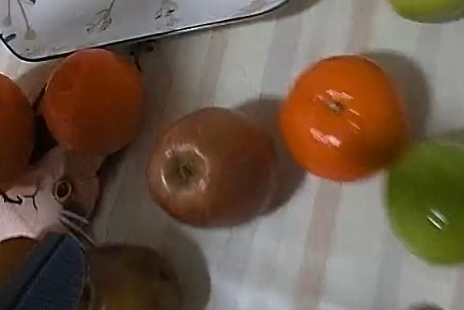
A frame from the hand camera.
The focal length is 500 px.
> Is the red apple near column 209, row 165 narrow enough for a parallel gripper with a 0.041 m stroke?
no
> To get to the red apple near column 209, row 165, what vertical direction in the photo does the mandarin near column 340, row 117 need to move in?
down
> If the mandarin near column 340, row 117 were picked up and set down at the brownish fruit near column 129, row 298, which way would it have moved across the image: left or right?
left
